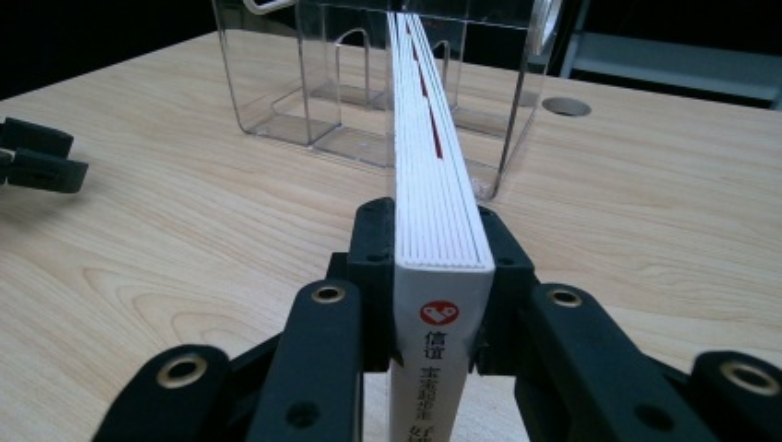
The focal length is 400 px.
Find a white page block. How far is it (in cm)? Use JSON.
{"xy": [434, 174], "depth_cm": 9.4}
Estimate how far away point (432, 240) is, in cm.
7.4
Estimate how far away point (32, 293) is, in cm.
22.2
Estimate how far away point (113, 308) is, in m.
0.214
